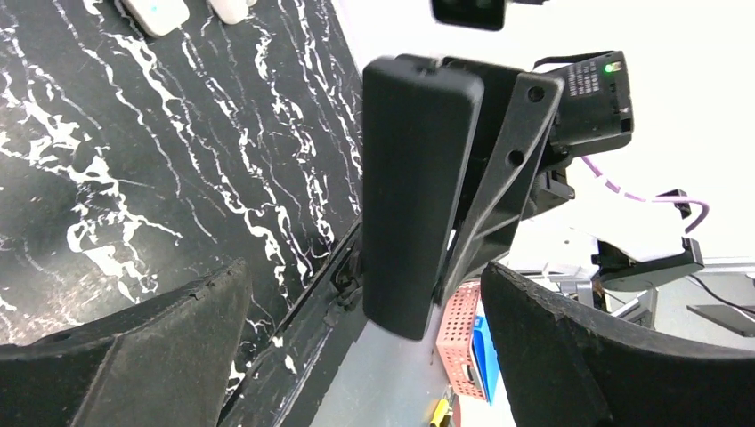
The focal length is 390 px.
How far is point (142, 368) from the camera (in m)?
0.080
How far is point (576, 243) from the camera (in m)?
0.494
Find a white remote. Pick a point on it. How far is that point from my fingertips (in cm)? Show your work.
Where the fingertips would meet: pixel (364, 263), depth ≈ 14.9 cm
White remote: pixel (161, 20), depth ≈ 33.7 cm
Forward = object depth - fingertip depth = 33.7 - 14.9 = 18.8 cm
Right of the fingertips ≈ -18.3 cm
Down from the fingertips ≈ -19.2 cm
Straight-line distance = √(forward² + right² + down²) = √(18.8² + (-18.3)² + (-19.2)²) = 32.5 cm
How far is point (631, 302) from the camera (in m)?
0.725
